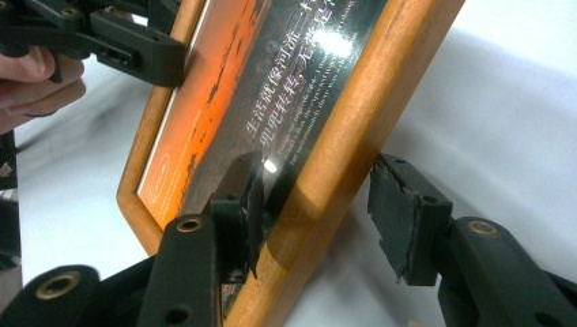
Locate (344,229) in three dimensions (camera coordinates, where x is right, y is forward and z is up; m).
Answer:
(0.026, 0.136, -0.031)

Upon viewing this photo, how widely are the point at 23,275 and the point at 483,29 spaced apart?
0.326 metres

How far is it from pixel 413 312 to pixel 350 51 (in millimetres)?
99

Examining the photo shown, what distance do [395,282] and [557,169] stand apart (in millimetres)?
77

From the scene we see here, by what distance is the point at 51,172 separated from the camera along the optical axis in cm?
24.9

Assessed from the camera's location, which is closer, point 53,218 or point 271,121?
point 271,121

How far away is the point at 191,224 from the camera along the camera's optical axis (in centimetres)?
6.9

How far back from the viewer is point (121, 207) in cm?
17.0

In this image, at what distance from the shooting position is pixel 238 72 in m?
0.116

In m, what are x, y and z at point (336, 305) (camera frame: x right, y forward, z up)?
(0.020, 0.123, -0.060)

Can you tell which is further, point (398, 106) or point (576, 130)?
point (576, 130)

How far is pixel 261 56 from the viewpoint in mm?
106

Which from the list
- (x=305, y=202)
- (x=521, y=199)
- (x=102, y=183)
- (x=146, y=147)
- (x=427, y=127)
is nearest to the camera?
(x=305, y=202)

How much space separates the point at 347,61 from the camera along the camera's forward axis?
83 mm

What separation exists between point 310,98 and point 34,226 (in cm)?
25.0

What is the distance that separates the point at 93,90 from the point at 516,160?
0.333 metres

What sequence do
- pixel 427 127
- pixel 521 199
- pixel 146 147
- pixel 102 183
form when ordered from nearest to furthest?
pixel 521 199 → pixel 427 127 → pixel 146 147 → pixel 102 183

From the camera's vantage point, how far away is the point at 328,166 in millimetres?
79

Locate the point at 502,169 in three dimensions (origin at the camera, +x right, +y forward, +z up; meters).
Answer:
(0.089, 0.122, -0.003)

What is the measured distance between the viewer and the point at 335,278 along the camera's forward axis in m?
0.128

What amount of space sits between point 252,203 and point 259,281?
0.088ft

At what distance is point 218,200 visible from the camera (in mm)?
69

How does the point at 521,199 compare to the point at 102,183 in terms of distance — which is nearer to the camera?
the point at 521,199
